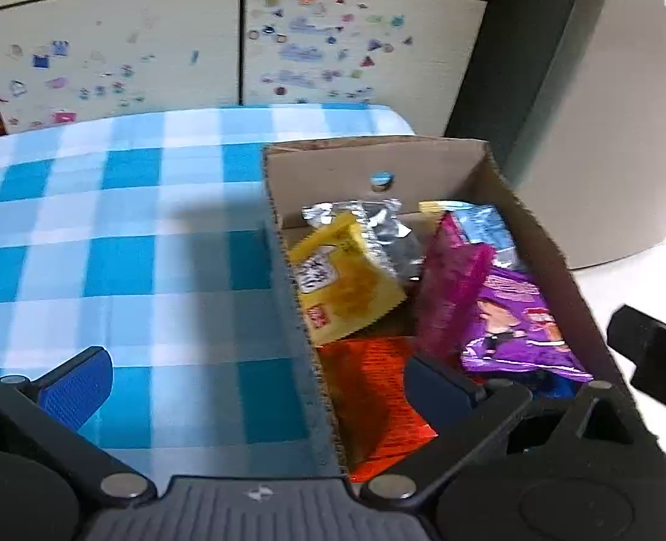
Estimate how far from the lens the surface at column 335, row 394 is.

I'd say 24.5 centimetres.

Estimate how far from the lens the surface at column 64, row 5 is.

Maybe 30.0 centimetres.

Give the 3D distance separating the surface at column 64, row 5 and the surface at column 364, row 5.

I'd say 28.5 centimetres.

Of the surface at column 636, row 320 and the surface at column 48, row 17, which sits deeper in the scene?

My answer is the surface at column 48, row 17.

